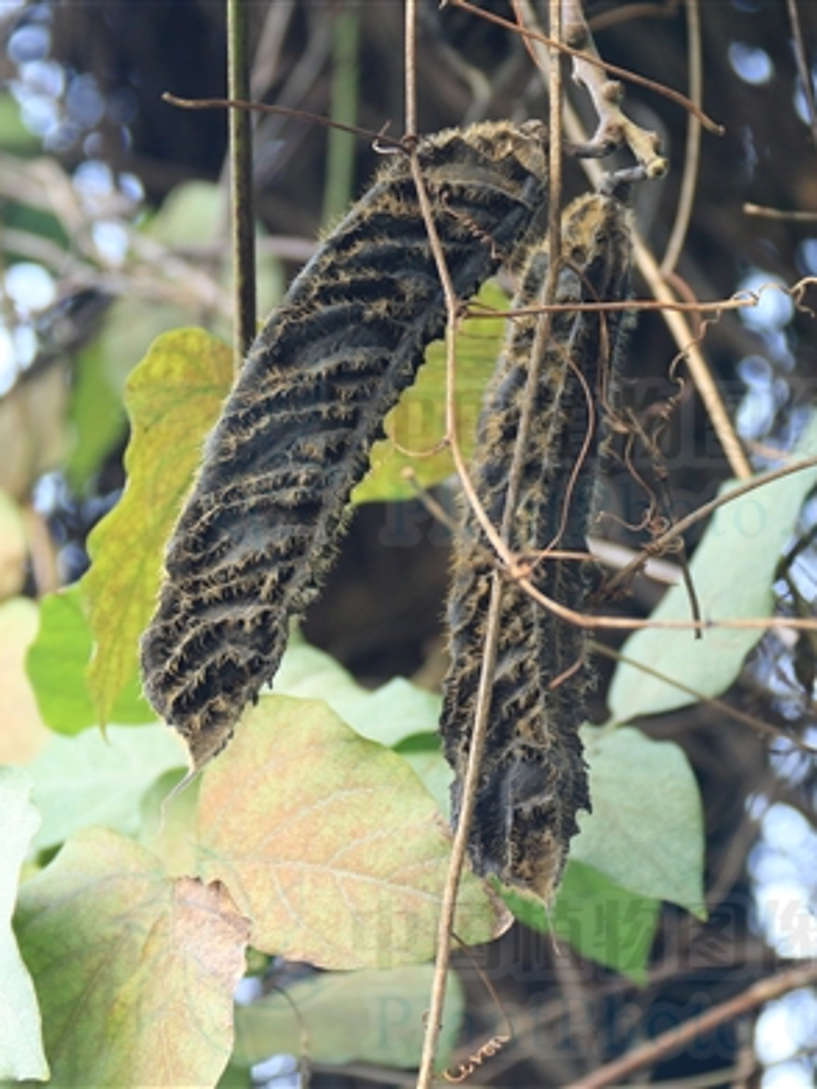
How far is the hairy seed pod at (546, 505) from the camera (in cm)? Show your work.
Endpoints: (573, 202), (519, 893)
Actual size ~ 11.1 cm
Size in pixels = sqrt((573 - 519)**2 + (893 - 202)**2) = 693 px
Focal length ~ 5960 px
Distance = focal length * actual size / size in pixels = 5960 * 11.1 / 693 = 95.5 cm
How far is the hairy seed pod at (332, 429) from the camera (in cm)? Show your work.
Endpoints: (506, 121), (162, 721)
Actual size ~ 11.1 cm
Size in pixels = sqrt((506 - 162)**2 + (721 - 121)**2) = 692 px
Distance = focal length * actual size / size in pixels = 5960 * 11.1 / 692 = 95.6 cm
